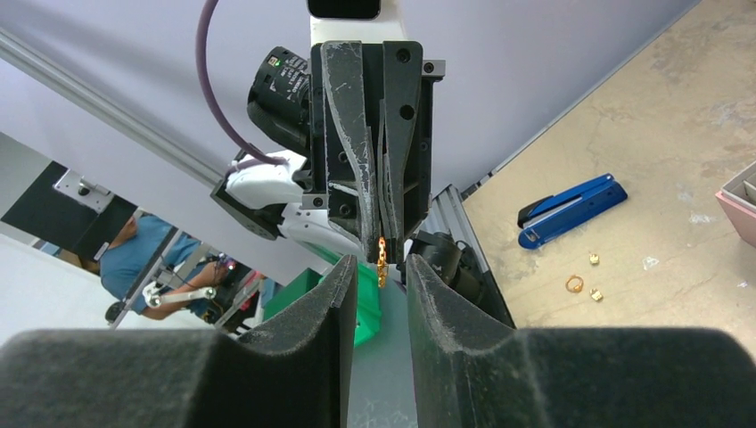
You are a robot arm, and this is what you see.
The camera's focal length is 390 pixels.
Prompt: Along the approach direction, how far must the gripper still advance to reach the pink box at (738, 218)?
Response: 138 mm

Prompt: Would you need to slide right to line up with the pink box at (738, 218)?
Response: yes

